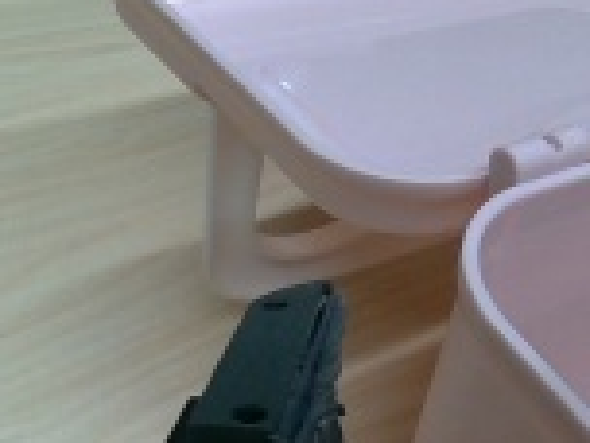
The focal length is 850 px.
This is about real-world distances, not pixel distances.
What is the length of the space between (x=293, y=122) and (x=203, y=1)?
0.359ft

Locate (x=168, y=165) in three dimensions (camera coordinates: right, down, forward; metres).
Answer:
(-0.048, -0.021, 0.350)

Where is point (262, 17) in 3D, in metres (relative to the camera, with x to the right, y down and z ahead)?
(-0.009, -0.063, 0.277)

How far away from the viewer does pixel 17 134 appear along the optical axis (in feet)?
1.165

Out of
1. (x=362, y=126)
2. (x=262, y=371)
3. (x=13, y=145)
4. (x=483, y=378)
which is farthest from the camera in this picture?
(x=13, y=145)

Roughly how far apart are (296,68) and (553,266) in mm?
110

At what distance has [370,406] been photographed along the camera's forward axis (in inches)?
10.59

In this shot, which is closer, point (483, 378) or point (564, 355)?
point (483, 378)

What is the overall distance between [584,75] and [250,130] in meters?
0.124

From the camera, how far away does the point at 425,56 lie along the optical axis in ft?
0.884

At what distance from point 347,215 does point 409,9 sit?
0.440ft

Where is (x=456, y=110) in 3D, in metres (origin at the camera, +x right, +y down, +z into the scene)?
(0.047, -0.032, 0.244)

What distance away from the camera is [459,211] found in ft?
0.575

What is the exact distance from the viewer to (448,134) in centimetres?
23.3

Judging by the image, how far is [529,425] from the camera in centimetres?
13.3

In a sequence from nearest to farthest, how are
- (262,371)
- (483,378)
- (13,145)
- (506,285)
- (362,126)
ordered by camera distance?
(262,371) → (483,378) → (506,285) → (362,126) → (13,145)

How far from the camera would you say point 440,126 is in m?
0.236

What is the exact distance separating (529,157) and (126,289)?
17.5 centimetres

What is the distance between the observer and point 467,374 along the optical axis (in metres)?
0.147

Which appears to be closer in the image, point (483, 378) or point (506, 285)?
point (483, 378)

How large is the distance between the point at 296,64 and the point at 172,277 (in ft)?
0.304

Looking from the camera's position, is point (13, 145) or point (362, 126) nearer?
point (362, 126)

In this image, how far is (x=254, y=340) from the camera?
0.296 ft
